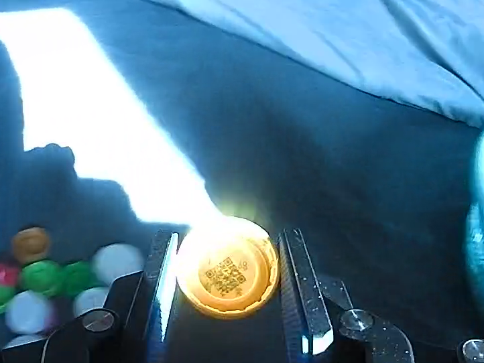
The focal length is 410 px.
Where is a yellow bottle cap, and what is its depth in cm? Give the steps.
Position in the image: (227, 262)
Endpoints: (212, 223), (243, 317)
Span in pixels = √((243 - 212)² + (317 - 223)²) = 99 px
True span ≈ 2.8 cm
Distance from the camera = focal length × true span / span in pixels = 410 × 2.8 / 99 = 11.6 cm
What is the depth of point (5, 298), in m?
0.264
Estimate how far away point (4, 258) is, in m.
0.302
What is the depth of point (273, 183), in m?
0.420
